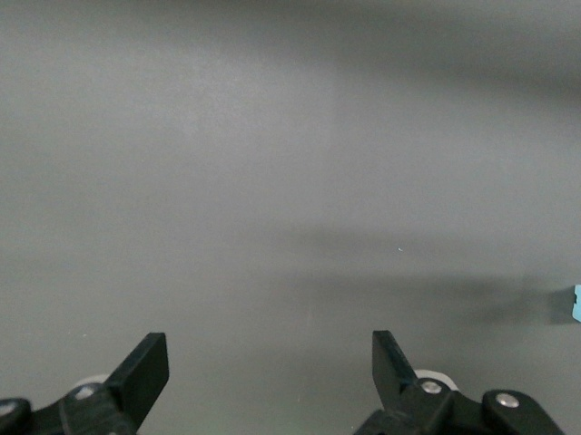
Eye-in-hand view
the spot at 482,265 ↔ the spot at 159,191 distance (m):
0.54
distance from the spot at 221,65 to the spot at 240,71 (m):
0.03
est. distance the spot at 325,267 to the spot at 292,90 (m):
0.28
